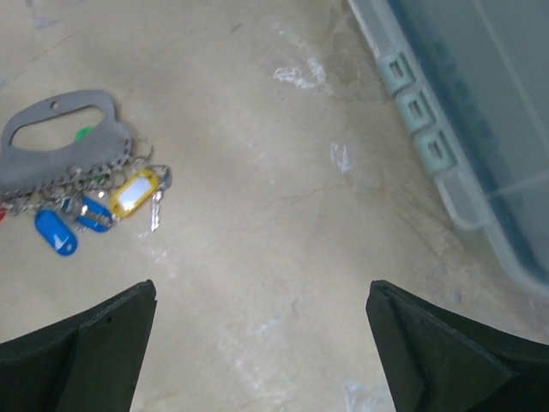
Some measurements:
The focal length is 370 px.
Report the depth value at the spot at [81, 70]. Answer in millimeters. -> approx. 329 millimetres
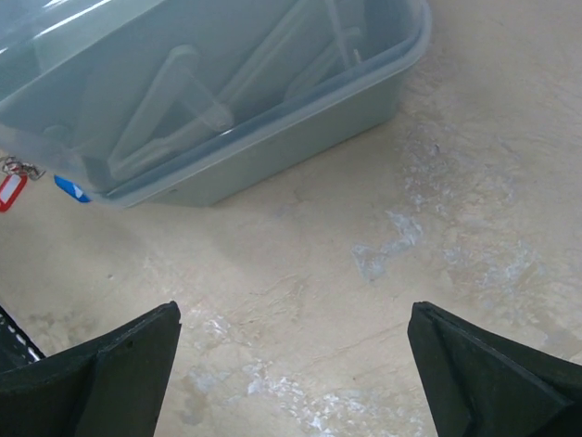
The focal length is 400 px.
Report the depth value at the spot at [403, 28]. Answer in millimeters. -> approx. 205 millimetres
